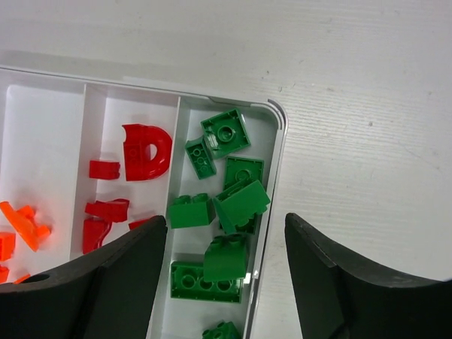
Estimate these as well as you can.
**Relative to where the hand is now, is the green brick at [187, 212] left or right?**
Left.

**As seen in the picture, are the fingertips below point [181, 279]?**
No.

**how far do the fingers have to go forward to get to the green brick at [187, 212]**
54mm.

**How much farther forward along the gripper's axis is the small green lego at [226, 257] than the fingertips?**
22mm.

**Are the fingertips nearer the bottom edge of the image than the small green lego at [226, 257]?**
No.

